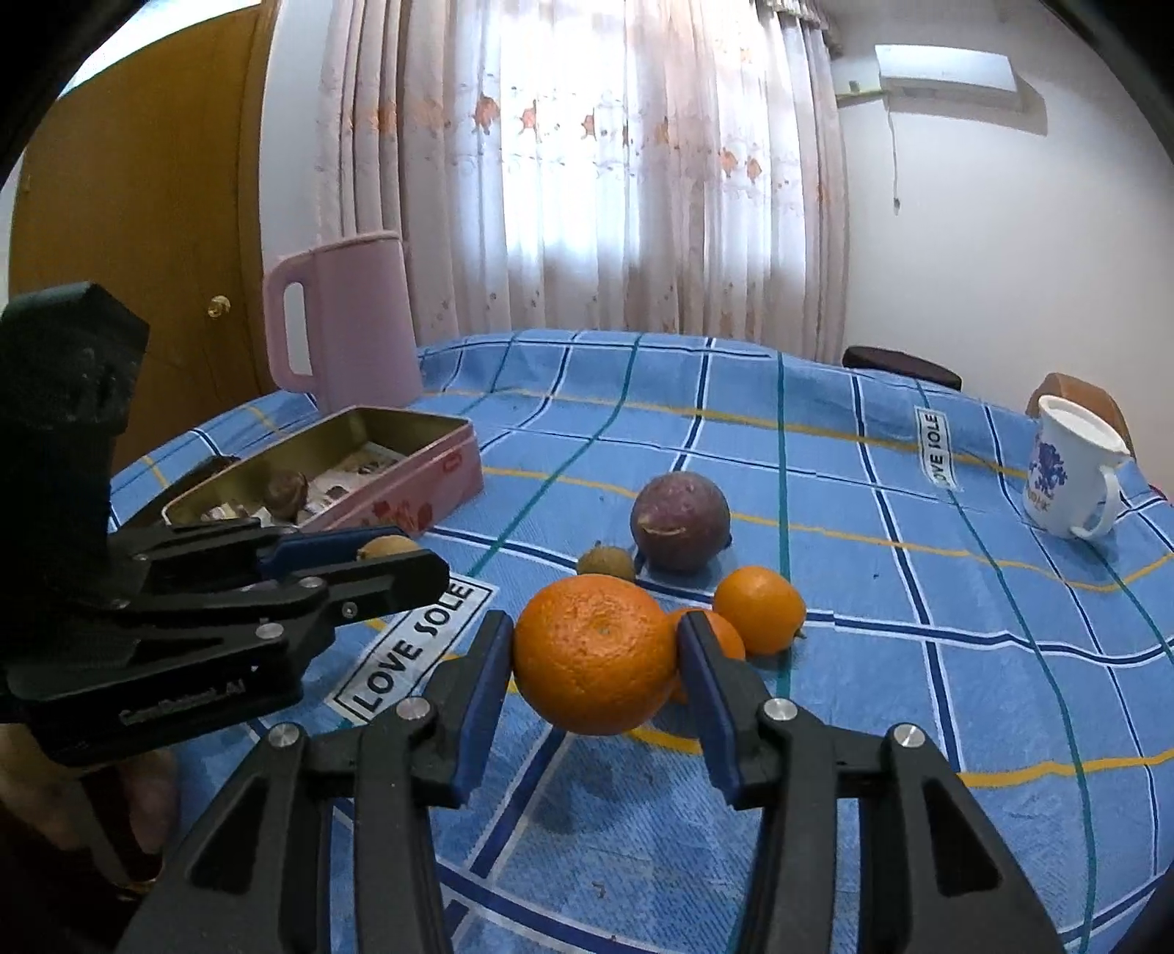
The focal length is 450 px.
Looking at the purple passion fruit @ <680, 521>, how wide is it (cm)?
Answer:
4.9 cm
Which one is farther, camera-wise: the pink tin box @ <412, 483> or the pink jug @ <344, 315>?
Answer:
The pink jug
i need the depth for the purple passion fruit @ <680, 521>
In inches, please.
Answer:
8.0 in
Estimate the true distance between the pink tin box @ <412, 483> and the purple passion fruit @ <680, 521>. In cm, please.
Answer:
15.3 cm
